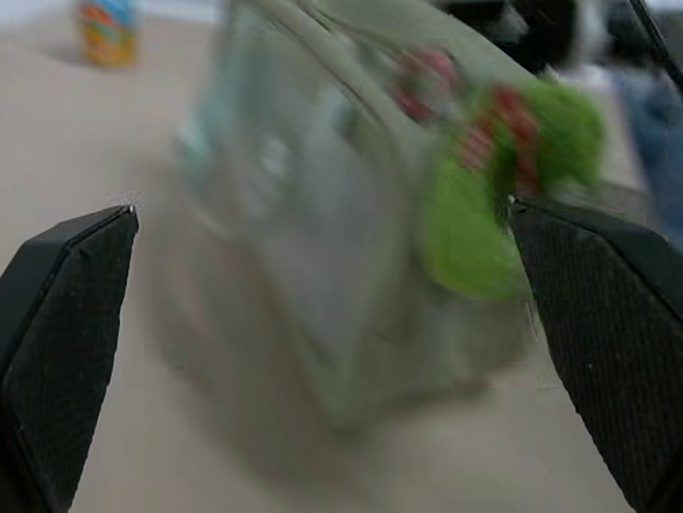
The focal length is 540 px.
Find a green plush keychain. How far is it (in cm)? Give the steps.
Position in the image: (530, 137)
Edges: (434, 278), (574, 90)
Apparent span = √((574 - 434)² + (278 - 90)²) = 234 px
Actual span ≈ 7.9 cm
Depth = focal length · actual span / apparent span = 540 · 7.9 / 234 = 18.2 cm
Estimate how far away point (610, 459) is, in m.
0.072
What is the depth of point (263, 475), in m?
0.213
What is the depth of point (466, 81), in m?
0.177
